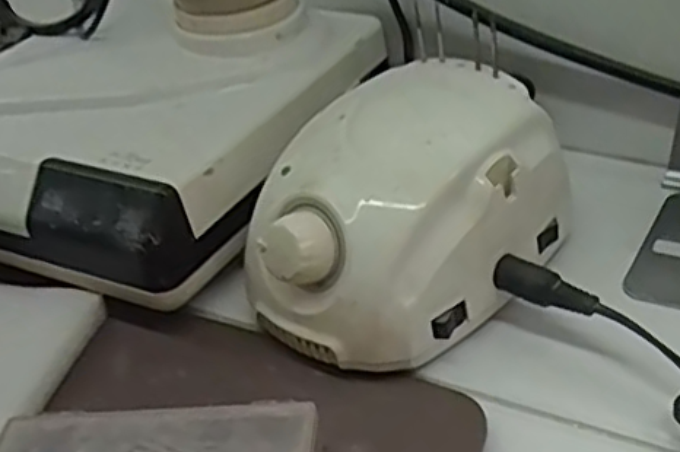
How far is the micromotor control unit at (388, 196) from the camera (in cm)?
37.1
